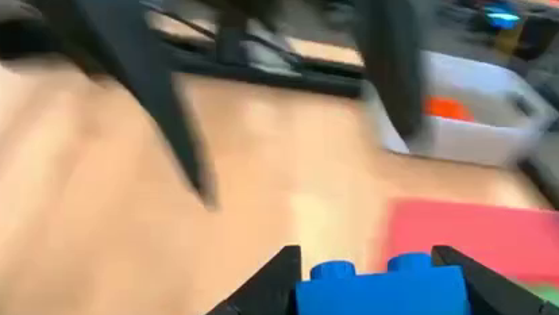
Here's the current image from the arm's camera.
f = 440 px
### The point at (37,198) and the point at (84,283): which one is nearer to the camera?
point at (84,283)

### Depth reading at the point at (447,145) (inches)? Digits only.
18.2

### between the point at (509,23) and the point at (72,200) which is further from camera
point at (509,23)

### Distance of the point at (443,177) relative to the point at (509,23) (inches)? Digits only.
140.8

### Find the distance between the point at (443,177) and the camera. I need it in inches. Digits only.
18.2

